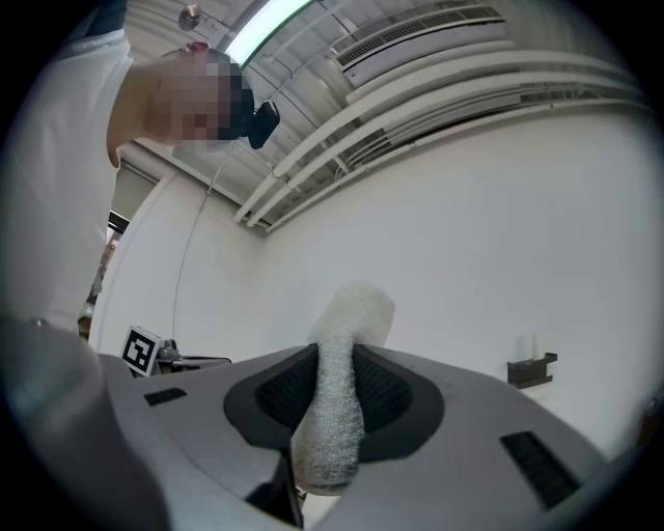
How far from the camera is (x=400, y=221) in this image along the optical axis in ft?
3.246

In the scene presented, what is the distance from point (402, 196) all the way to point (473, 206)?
19.96 inches

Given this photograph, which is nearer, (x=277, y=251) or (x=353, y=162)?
(x=353, y=162)

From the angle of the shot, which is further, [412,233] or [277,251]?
[277,251]

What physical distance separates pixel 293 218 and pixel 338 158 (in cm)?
104.8

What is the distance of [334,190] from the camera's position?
67.60 inches

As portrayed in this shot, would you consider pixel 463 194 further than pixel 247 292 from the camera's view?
No

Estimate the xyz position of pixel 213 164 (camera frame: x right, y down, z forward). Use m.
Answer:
(-1.701, -1.458, 1.683)

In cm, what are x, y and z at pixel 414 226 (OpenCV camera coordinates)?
(52.2, -25.1, 91.0)

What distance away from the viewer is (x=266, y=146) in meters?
1.567

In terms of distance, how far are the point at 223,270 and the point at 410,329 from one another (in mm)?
2196

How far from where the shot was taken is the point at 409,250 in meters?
0.873

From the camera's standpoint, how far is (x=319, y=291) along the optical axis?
1.198 metres

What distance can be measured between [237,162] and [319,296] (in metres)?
2.118

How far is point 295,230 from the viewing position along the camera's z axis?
190.4 centimetres

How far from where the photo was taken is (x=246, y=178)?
198.0 centimetres

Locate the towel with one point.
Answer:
(337,400)

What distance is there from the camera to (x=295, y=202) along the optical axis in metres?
2.385
